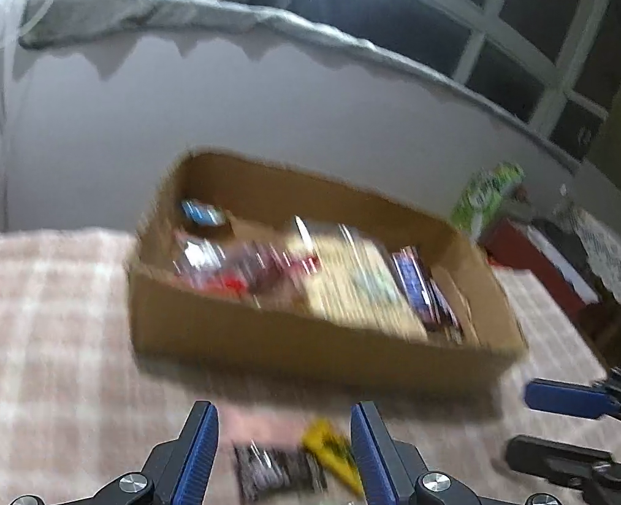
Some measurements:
**Please report the distance between the lens and the black packet located at <277, 470>. Measure in mm. Roughly is fine.**
About 158 millimetres.

**Please report the distance between the lens and pixel <450, 105>. Measure in mm. Roughly is fine.**
About 785 millimetres.

**Please report the distance between the lens and pixel <122, 127>. Measure in mm. Roughly is fine.**
About 589 millimetres.

**Please report the distance between the lens and pixel <534, 366>. Measure in mm. Roughly is fine.**
About 323 millimetres.

**Please report the distance between the lens and the yellow packet located at <332, 449>. Measure in mm. Roughly is fine.**
About 180 millimetres.

**Please report the distance between the lens and pixel <182, 111>. Measure in mm. Roughly is fine.**
About 616 millimetres.

**Judging by depth only, is pixel <198, 320> nearer to the viewer than pixel <202, 237>? (yes/no)**
Yes.

